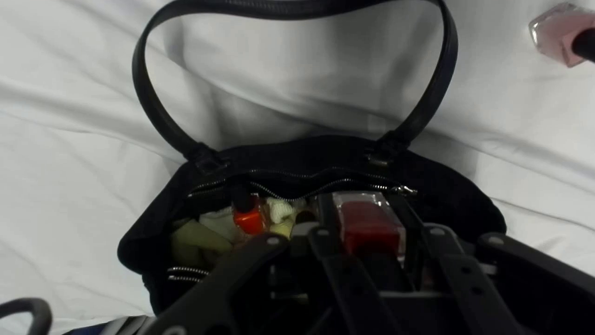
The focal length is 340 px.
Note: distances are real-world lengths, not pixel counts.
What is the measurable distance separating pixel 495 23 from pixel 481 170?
134 millimetres

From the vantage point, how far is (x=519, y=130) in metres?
0.303

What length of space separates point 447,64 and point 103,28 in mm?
271

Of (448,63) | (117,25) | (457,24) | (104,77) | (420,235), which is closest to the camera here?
(420,235)

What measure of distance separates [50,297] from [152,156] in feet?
1.103

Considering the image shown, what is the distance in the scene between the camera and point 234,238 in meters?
0.344

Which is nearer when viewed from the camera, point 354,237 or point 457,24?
point 354,237

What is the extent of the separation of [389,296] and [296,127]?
9.34 inches

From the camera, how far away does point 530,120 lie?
0.297 meters

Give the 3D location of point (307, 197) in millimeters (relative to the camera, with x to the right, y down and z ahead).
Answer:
(8, 27, 315)

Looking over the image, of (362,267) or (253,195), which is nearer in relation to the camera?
(362,267)

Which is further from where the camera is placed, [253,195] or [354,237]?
[253,195]

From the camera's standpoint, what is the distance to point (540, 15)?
0.253 metres

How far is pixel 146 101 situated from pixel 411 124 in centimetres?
17.9

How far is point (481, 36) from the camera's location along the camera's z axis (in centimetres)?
26.5

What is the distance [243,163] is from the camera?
10.86 inches

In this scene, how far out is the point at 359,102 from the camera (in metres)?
0.301

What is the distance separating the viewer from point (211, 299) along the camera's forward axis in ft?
0.299

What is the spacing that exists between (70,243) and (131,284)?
97 mm

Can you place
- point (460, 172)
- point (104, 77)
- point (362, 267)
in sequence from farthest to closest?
point (460, 172)
point (104, 77)
point (362, 267)

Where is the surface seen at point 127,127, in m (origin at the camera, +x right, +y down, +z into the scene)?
(-0.168, -0.041, 0.334)

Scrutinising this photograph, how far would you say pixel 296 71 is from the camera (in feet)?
0.957

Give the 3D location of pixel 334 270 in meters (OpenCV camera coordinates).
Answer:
(0.010, 0.029, 0.097)
